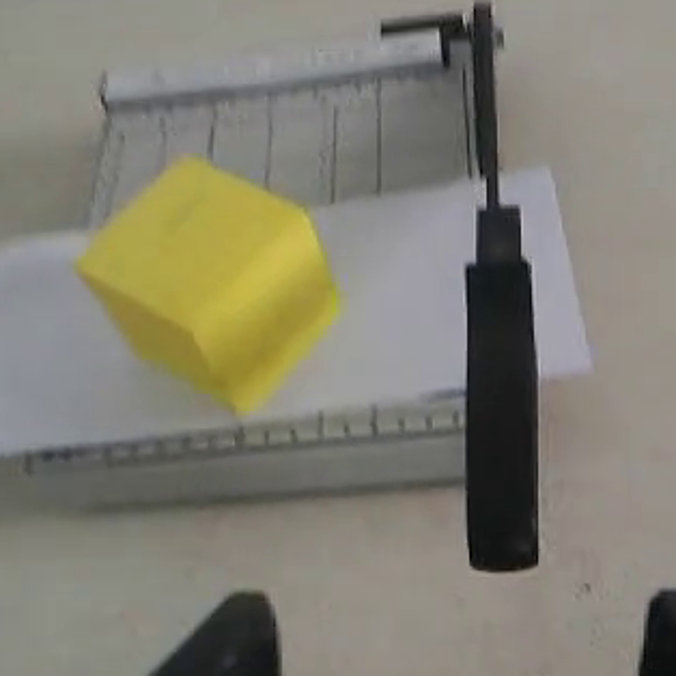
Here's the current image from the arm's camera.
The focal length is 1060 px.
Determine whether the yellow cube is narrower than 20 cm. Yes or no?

Yes

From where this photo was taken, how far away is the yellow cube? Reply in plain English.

The range from the camera to the yellow cube is 35.7 cm.

